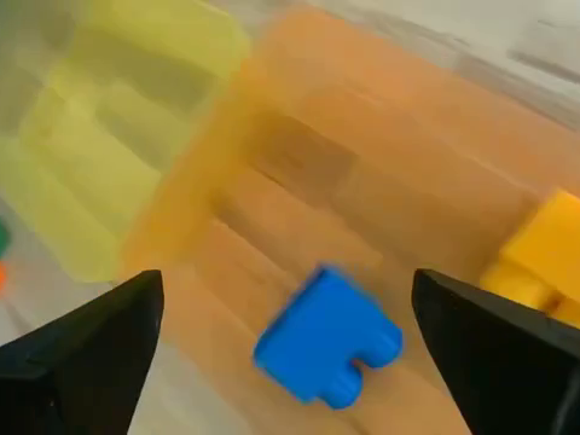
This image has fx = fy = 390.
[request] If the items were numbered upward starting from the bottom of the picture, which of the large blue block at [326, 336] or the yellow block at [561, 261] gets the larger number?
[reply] The yellow block.
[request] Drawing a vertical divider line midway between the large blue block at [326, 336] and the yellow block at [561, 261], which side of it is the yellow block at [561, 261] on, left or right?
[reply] Right.
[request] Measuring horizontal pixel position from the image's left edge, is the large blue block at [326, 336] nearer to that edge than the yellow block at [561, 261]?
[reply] Yes.
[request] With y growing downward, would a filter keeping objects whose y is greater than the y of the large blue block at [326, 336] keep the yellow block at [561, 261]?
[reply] No.
